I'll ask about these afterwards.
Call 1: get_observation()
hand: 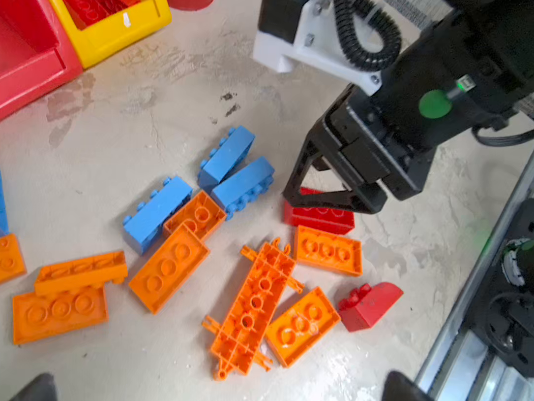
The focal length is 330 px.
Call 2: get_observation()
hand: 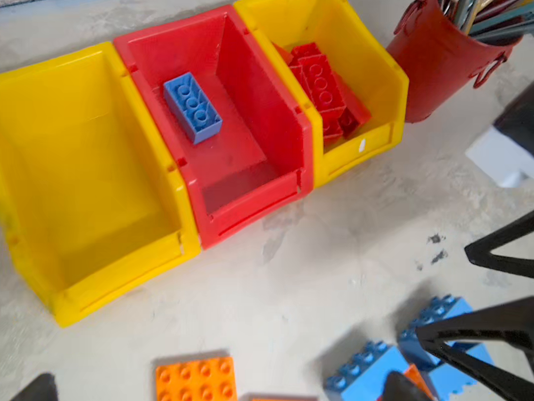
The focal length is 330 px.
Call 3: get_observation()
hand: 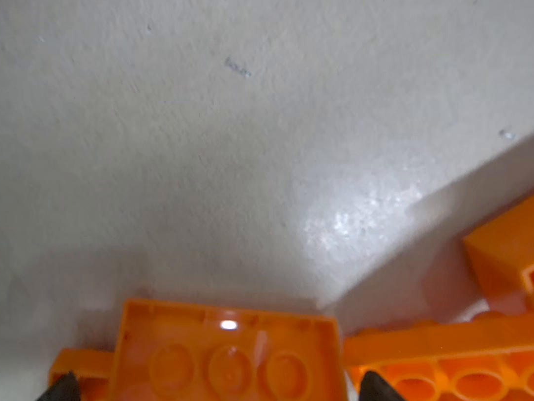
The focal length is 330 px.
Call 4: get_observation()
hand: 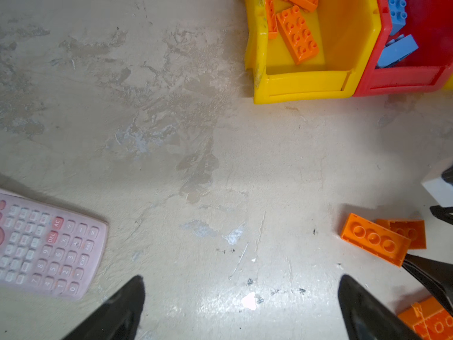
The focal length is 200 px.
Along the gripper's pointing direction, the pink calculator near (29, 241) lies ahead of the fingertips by 3.3 in.
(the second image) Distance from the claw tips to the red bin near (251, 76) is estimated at 11.0 in.
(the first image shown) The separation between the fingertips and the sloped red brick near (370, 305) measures 8.8 in.
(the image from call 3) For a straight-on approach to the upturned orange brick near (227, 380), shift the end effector 0.1 in to the right and 0.3 in up.
